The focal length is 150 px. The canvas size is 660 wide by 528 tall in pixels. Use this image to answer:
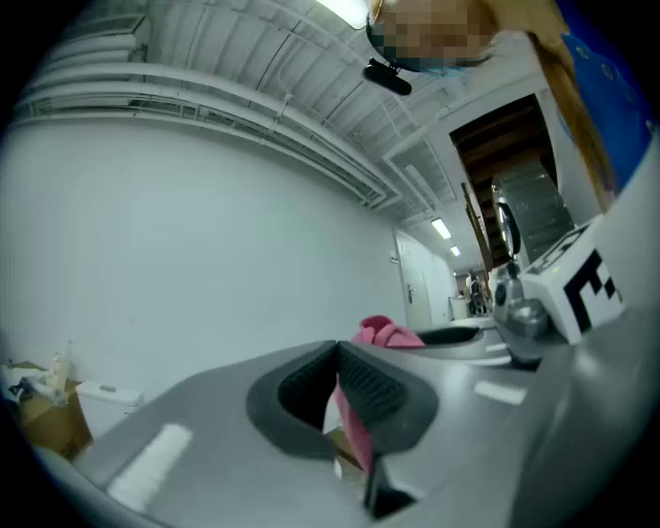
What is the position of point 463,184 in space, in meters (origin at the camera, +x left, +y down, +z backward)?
(-2.029, -1.229, -1.835)

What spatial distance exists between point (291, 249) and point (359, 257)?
0.85 m

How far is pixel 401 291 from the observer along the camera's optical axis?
228.1 centimetres

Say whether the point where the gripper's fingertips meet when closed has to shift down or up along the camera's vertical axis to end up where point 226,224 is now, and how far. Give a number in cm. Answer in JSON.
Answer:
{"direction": "up", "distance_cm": 32.8}

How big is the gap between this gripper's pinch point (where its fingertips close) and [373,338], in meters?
0.04

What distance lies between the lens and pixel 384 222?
8.025 feet

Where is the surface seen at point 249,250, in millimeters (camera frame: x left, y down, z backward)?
(593, -94, -1029)

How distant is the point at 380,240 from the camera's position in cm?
219.8

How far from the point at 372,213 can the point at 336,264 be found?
47.35 inches

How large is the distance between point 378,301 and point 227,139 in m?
2.36

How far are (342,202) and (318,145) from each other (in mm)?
746

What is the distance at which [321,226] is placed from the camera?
1.53 m

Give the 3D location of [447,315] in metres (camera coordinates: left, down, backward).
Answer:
(-3.363, 1.525, -3.851)

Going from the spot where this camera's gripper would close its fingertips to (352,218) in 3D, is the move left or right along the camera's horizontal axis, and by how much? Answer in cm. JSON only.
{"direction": "right", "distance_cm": 24.0}

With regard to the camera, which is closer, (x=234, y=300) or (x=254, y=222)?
(x=234, y=300)

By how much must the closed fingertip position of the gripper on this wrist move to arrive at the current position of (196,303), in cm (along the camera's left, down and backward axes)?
(80.9, 18.6, -62.2)

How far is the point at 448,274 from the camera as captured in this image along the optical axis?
15.818 feet

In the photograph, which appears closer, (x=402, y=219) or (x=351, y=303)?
(x=351, y=303)

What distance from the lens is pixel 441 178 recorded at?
6.661ft

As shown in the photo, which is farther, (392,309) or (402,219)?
(402,219)

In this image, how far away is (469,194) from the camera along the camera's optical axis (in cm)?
213.3

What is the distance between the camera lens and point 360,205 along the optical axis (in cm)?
210.9

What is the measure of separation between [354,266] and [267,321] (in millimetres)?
1053

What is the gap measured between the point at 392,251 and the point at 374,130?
66.95 inches

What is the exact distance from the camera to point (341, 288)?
1.50 meters

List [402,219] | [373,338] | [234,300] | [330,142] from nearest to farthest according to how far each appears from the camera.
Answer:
1. [373,338]
2. [234,300]
3. [330,142]
4. [402,219]

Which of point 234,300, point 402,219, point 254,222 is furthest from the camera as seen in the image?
point 402,219
